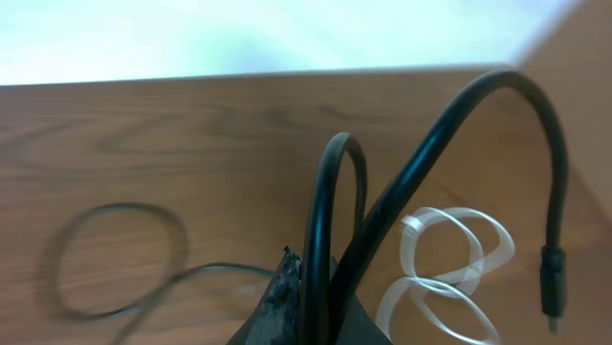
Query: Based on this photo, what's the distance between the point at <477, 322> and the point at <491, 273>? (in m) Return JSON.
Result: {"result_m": 0.067}
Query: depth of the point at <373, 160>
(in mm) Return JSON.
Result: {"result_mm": 449}
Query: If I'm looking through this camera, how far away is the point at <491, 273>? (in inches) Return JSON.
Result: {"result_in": 15.6}
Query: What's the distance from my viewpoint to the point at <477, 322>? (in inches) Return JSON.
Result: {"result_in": 14.3}
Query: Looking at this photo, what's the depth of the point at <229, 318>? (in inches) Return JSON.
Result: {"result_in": 12.9}
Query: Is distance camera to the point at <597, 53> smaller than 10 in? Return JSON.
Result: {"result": false}
